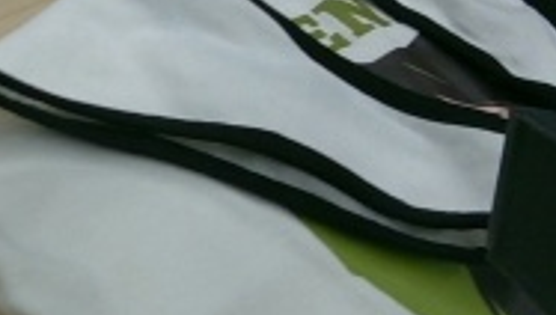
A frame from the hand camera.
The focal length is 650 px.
The range from the camera to the surface at (31, 298) is 15.2 cm.
The range from the camera to the strap located at (114, 123) is 19.3 cm.
The range from the camera to the surface at (69, 262) is 16.2 cm.
The range from the camera to the surface at (13, 242) is 16.0 cm.
